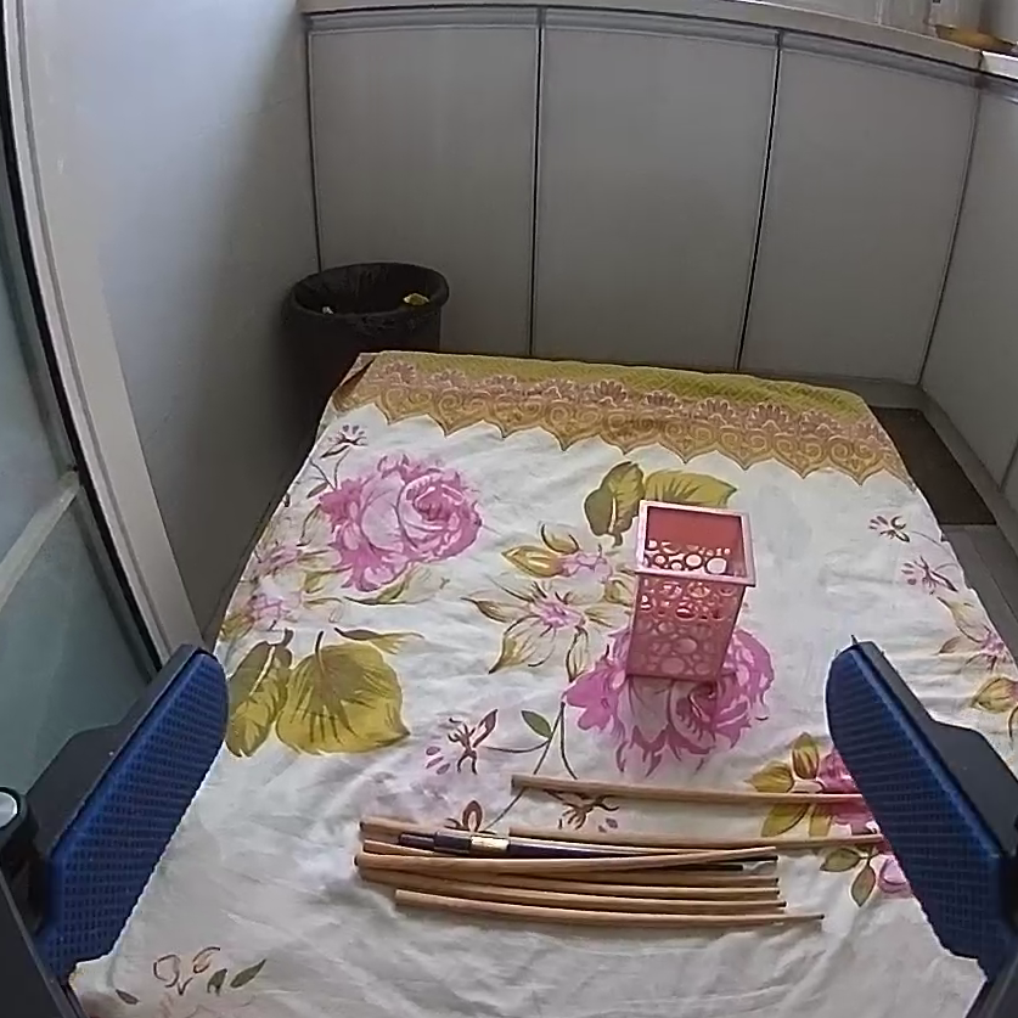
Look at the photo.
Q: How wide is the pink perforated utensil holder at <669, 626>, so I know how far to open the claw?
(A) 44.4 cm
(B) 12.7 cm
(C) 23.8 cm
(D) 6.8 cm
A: D
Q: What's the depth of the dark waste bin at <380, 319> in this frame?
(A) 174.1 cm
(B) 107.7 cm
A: B
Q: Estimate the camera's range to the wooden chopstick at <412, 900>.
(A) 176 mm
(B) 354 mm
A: B
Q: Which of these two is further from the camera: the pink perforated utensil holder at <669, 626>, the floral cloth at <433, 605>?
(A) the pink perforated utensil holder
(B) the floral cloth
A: B
